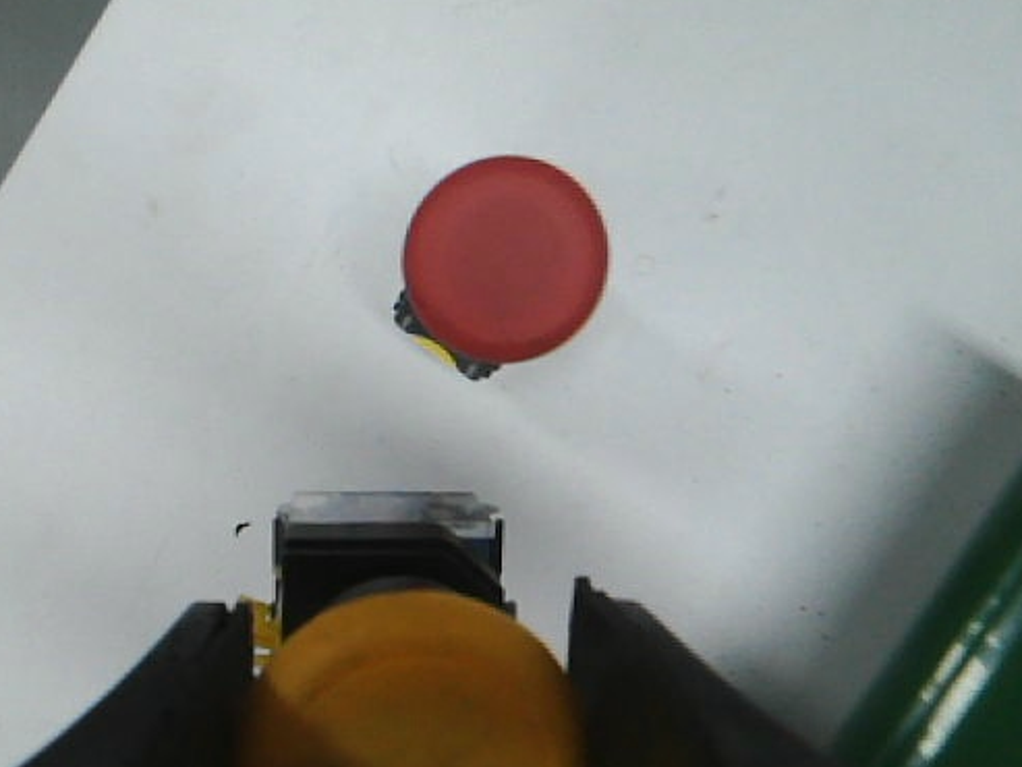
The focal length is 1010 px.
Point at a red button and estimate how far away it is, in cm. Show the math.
Pixel: (504, 260)
Endpoints: (504, 156), (504, 361)
Size in the image = 361 - 156 = 205 px
Actual size: about 3.7 cm
Distance from the camera = focal length * actual size / size in the image = 1010 * 3.7 / 205 = 18.2 cm
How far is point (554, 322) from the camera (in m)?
0.186
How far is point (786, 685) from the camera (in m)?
0.266
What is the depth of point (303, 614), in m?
0.143
